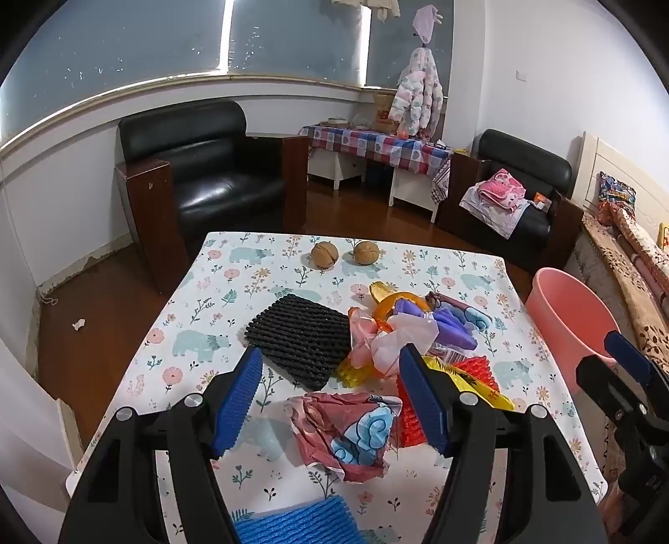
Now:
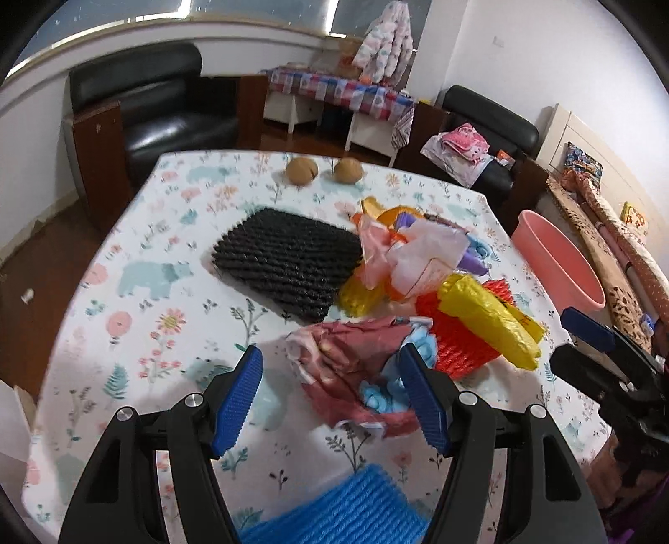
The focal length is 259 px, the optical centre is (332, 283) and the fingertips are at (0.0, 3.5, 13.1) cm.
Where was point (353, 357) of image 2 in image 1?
[328, 421]
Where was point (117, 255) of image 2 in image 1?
[172, 322]
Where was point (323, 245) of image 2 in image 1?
[327, 331]
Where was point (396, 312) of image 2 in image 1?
[383, 384]
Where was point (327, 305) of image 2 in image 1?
[325, 379]
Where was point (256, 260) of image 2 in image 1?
[275, 342]
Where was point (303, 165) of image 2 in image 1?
[323, 252]
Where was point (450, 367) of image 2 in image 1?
[410, 436]
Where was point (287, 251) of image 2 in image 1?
[299, 335]
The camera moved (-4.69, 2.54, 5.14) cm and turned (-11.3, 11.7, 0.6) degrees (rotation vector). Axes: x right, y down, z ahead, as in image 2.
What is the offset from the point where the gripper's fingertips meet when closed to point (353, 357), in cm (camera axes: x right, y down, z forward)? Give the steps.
Match in image 1: (328, 421)
Lens distortion: large, but it mostly cancels out here
Corrected for the turn = (328, 421) rotated by (11.3, -11.7, -0.6) degrees = (278, 363)
Parallax in x = 278 - 353 = -75 px
Pixels from centre = 278 - 332 = -54 px
Depth = (focal length * move right - pixels from centre * move ahead) / parallax = (259 * (-4.69) - (-54) * 5.14) / (-75) = (-1214.71 - (-277.56)) / (-75) = -937.15 / (-75) = 12.5 cm
Right of the camera = (x - centre x) * depth / focal length = (353 - 332) * 12.5 / 259 = 1.0 cm
Down from the camera = (y - centre y) * depth / focal length = (357 - 283) * 12.5 / 259 = 3.6 cm
Offset = (right, down, depth) - fingertips = (1.0, 3.6, 12.5) - (0.0, 3.5, 13.1) = (1.0, 0.1, -0.6) cm
If I closed now, would that point be between the fingertips? yes
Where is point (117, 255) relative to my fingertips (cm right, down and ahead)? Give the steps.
Match in image 1: (172, 322)
Lens distortion: too large to triangulate
Depth ≈ 16.7 cm
Right of the camera ≈ -18.8 cm
Down from the camera ≈ -2.5 cm
Offset = (right, down, depth) - fingertips = (-18.8, -2.5, 16.7) - (0.0, 3.5, 13.1) = (-18.8, -6.0, 3.6) cm
If I closed now, would that point be between the fingertips? no
